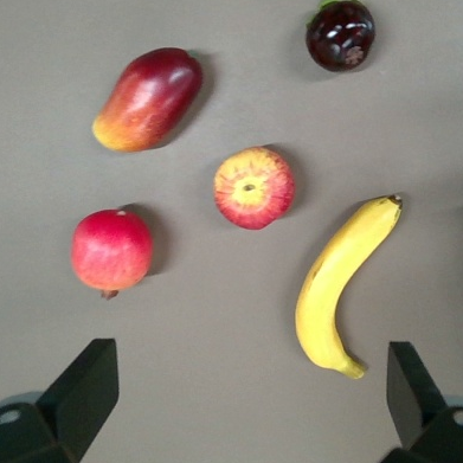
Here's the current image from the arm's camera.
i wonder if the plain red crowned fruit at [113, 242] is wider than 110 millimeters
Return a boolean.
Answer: False
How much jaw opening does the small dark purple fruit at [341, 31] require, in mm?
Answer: 54
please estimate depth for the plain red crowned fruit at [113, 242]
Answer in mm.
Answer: 420
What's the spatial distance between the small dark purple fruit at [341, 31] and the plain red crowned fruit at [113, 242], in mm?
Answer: 275
